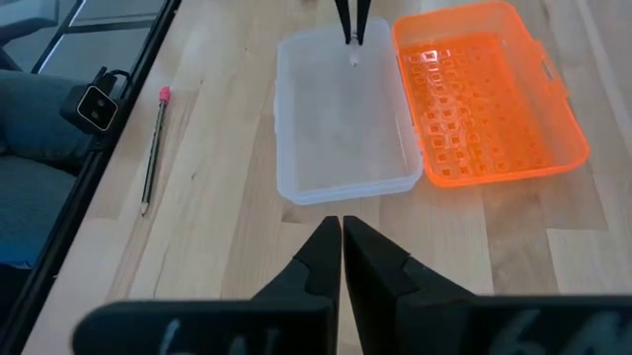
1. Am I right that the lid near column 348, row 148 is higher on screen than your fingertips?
Yes.
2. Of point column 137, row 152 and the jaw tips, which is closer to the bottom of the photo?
The jaw tips are closer to the bottom edge than point column 137, row 152.
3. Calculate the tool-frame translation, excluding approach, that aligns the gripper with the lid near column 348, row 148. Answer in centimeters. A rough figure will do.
The sideways and vertical offset from the gripper's axis to the lid near column 348, row 148 is 2cm to the right and 3cm down.
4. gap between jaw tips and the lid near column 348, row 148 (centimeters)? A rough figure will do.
The straight-line distance between the gripper tips and the lid near column 348, row 148 is 24cm.
